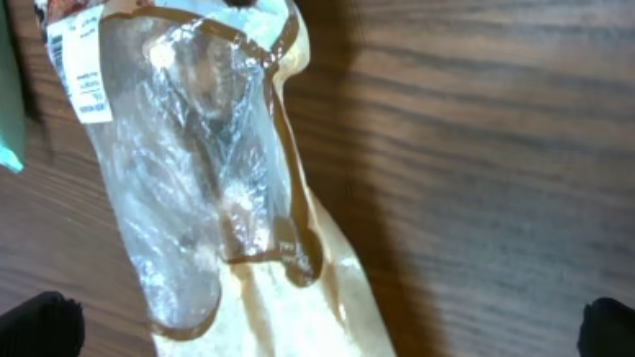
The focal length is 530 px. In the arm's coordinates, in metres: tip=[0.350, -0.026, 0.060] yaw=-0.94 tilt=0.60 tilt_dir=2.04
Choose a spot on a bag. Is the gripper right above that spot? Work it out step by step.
Bag: pixel (207, 187)
Spot straight below the gripper: (477, 188)
Offset right in the picture ≈ -0.082 m
Offset up in the picture ≈ -0.012 m
Picture right, in the arm's axes = (cos(yaw), sin(yaw)) = (cos(-0.94), sin(-0.94)) = (0.590, -0.808)
Picture up, in the arm's axes = (-sin(yaw), cos(yaw)) = (0.808, 0.590)
Move = offset right · picture right + offset up · picture up = -0.082 · (0.590, -0.808) + (-0.012) · (0.808, 0.590) = (-0.058, 0.059) m
Target = tip + move = (0.350, -0.026) + (-0.058, 0.059) = (0.292, 0.033) m
Distance to move = √((-0.058)² + 0.059²) = 0.083 m
Lined up (within 0.02 m)? 0.083 ≥ 0.02, so no
